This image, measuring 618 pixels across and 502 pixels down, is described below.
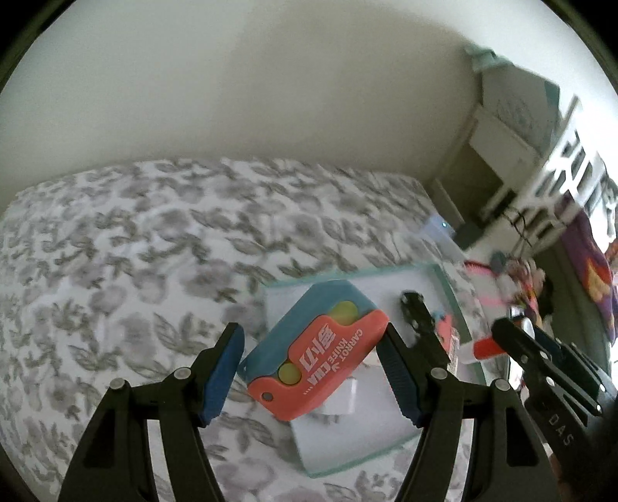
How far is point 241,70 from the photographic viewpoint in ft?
1.068

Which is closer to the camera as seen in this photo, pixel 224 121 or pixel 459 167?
pixel 224 121

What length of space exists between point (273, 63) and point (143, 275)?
43.1 centimetres

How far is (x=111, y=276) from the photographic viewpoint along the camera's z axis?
257mm

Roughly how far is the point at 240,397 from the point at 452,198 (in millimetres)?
660

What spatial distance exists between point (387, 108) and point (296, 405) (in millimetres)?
565

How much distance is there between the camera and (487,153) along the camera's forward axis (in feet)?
1.323

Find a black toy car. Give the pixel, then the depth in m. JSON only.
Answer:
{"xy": [411, 304], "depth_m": 0.307}

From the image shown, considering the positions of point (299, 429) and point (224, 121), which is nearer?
point (299, 429)

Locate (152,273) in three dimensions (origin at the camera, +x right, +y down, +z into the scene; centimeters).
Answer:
(-21.5, 1.2, 27.7)

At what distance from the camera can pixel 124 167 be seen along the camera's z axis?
37.8cm

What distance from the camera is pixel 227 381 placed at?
3.45 inches

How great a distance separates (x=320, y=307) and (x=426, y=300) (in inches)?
12.14

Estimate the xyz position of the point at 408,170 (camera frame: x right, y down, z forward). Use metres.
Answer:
(0.278, -0.261, 0.579)

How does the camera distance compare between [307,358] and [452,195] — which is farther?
[452,195]

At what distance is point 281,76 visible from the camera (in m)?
0.351

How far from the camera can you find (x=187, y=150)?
43.2 centimetres

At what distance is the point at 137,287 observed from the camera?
0.858 feet
